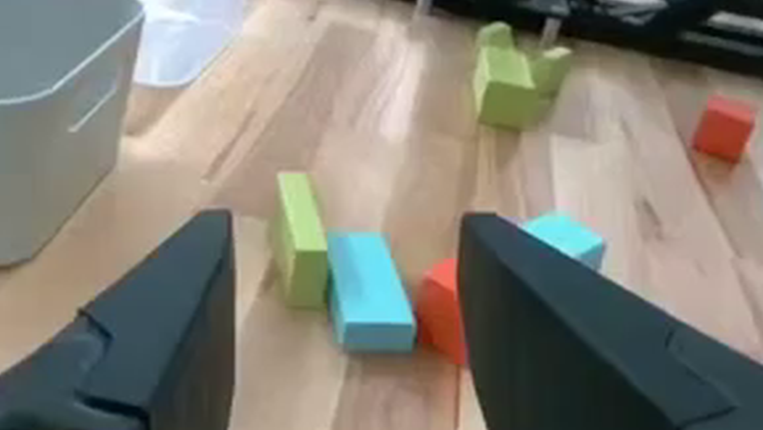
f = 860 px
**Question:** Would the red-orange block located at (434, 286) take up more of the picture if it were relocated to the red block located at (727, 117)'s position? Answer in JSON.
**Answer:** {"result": "no"}

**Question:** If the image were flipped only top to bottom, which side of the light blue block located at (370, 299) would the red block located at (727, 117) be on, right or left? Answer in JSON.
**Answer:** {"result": "right"}

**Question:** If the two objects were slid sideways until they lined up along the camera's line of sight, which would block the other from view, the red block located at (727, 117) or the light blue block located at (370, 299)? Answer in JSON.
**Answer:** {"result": "the light blue block"}

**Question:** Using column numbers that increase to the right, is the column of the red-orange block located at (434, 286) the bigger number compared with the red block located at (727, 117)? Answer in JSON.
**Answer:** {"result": "no"}

